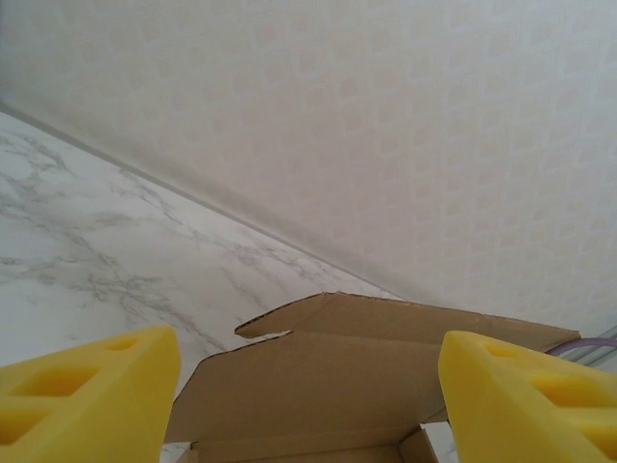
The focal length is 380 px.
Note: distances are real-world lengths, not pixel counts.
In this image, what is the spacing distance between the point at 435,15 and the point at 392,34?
5.3 cm

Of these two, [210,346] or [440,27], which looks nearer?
[210,346]

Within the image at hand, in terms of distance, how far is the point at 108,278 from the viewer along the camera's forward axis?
1.376 ft

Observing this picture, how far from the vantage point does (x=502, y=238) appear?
653 mm

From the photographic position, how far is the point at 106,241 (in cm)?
45.4

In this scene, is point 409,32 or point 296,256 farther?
point 296,256

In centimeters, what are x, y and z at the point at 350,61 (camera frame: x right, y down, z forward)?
(5.4, -22.0, 48.8)

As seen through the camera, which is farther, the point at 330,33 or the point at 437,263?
the point at 437,263

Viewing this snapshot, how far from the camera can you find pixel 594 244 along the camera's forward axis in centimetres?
65.3

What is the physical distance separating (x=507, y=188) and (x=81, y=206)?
0.609 m

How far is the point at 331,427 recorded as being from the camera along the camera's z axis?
12.51 inches

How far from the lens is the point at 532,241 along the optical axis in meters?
0.653

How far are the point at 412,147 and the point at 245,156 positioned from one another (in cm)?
25.1

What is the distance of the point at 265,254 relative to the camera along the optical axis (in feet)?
1.949

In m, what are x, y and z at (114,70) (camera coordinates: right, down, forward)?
(-0.264, -0.220, 0.509)

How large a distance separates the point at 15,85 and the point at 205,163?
0.279 m

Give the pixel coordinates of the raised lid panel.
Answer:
(318, 388)

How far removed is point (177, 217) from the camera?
54.9 centimetres
